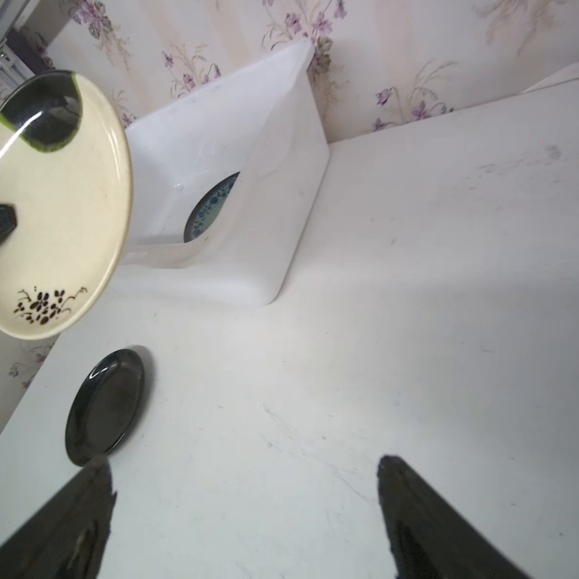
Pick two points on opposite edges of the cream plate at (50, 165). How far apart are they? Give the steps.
True size ≈ 14.6 cm
Edge pixels: (48, 72), (48, 336)
Size in the image = 336 - 72 = 264 px
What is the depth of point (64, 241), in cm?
20.6
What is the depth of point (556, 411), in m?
0.216
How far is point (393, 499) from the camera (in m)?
0.085
